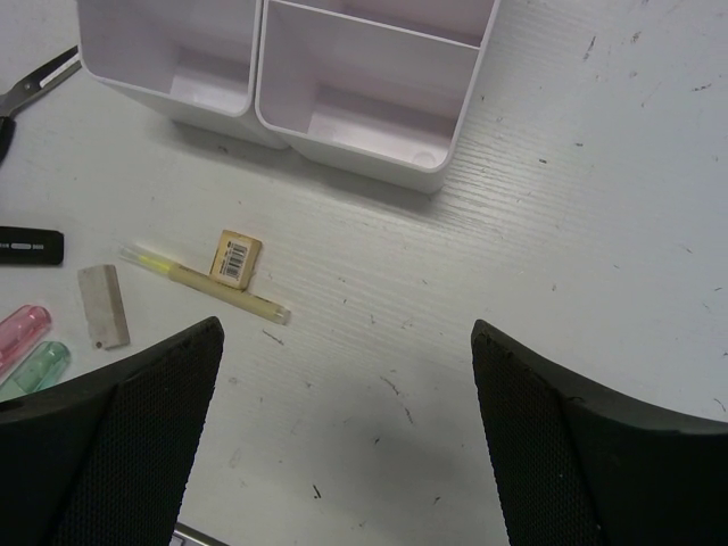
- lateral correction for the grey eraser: Left: 16.5 cm.
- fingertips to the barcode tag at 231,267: 14.8 cm.
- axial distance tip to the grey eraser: 8.2 cm.
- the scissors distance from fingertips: 29.9 cm.
